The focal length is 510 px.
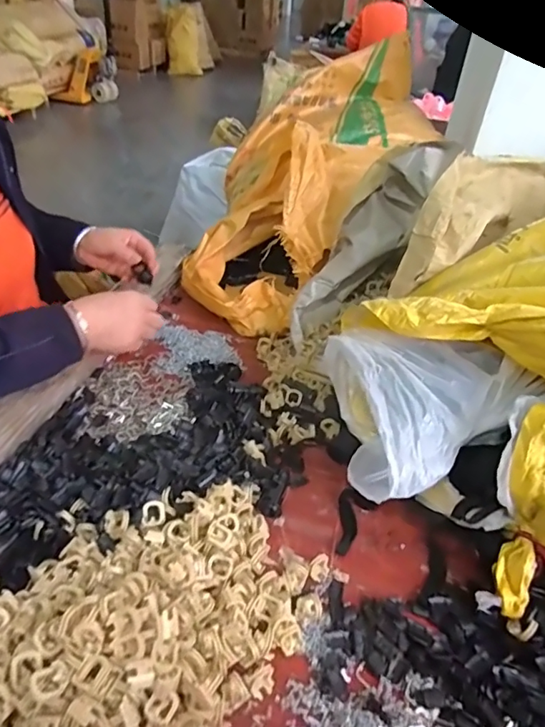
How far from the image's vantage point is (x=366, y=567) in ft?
1.749

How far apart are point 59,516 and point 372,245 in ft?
1.790

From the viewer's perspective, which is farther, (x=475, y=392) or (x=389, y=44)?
(x=389, y=44)

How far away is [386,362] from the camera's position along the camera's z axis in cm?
52.9

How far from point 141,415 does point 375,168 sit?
19.38 inches

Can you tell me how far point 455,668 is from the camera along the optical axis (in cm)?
44.1

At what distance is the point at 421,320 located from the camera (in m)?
0.519

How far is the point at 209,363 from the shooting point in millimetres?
739

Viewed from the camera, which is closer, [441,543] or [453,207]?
[441,543]

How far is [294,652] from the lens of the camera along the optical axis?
45.6cm

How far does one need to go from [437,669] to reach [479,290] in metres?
0.372

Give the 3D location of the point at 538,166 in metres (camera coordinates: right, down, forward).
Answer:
(0.403, -0.299, 0.773)

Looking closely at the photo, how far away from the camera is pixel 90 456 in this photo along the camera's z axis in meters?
0.582

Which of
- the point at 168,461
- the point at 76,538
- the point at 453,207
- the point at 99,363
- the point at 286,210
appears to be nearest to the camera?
the point at 76,538

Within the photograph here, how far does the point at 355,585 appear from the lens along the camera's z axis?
0.513 metres

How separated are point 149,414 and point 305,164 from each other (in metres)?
0.469

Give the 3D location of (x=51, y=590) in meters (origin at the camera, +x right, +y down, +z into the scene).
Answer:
(-0.199, 0.205, 0.459)

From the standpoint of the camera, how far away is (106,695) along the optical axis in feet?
1.244

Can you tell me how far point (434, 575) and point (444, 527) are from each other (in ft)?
0.202

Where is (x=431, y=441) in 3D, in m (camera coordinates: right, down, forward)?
(0.152, 0.075, 0.487)

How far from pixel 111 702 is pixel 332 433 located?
0.389 meters

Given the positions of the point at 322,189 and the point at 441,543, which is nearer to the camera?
the point at 441,543

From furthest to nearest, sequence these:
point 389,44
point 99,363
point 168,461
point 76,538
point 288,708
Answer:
point 389,44 > point 99,363 > point 168,461 > point 76,538 > point 288,708
